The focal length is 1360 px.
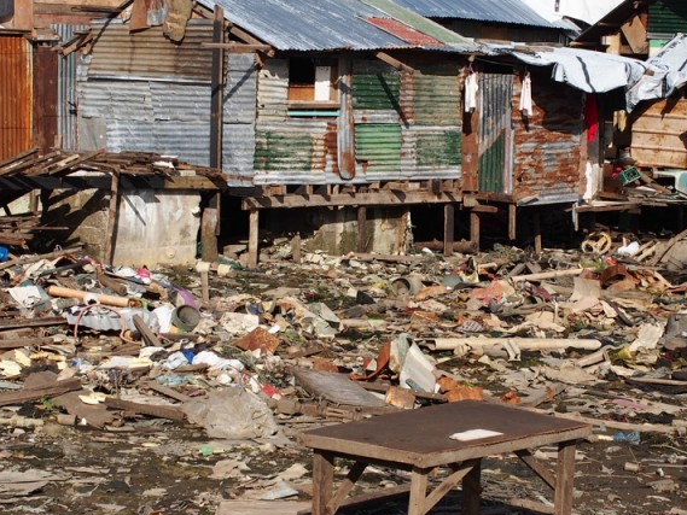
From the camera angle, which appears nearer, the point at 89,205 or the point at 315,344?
the point at 315,344

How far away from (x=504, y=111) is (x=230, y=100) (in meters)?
5.36

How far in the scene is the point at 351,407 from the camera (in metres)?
12.1

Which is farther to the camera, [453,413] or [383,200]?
[383,200]

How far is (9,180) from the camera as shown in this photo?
1895 cm

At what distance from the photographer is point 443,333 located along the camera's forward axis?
16163 millimetres

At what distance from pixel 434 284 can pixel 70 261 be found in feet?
17.2

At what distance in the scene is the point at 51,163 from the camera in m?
18.9

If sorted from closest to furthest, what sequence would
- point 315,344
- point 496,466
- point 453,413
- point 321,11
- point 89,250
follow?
point 453,413, point 496,466, point 315,344, point 89,250, point 321,11

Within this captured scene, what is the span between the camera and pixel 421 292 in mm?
18635

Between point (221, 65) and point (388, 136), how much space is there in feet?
10.7

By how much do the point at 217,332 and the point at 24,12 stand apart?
9.53m

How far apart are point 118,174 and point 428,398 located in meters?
7.50

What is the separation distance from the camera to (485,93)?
22919mm

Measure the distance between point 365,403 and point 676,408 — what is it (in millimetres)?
3147

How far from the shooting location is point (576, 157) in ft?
80.4

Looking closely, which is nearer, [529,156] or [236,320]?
[236,320]

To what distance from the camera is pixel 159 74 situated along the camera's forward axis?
66.8 ft

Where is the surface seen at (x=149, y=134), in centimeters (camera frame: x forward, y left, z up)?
(2028, 289, 183)

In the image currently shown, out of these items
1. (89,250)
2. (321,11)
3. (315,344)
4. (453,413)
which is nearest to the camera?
(453,413)

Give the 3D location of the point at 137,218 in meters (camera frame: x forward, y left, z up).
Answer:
(19.07, 2.88, 0.54)

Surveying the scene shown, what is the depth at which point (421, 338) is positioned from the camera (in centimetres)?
1563

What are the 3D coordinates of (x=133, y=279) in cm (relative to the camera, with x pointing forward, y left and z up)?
(1673, 257, -27)
